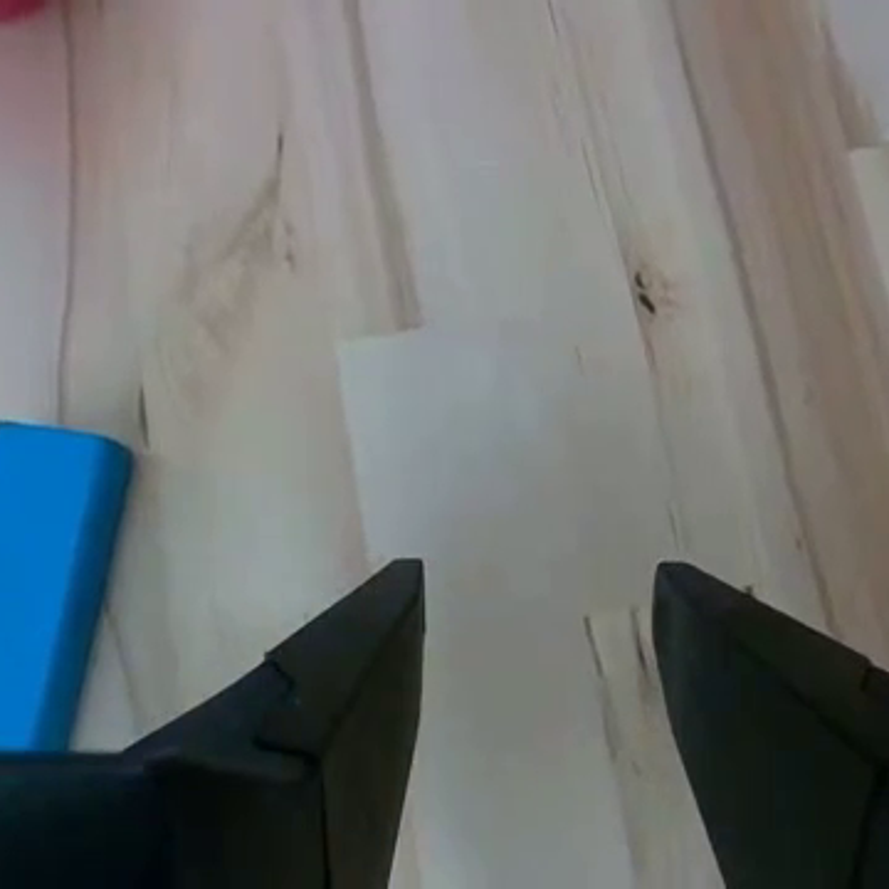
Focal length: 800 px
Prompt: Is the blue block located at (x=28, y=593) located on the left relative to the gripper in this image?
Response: Yes.

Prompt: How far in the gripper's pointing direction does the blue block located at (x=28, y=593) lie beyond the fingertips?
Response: Approx. 4.1cm.

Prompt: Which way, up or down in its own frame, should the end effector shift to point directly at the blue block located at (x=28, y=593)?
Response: Down.

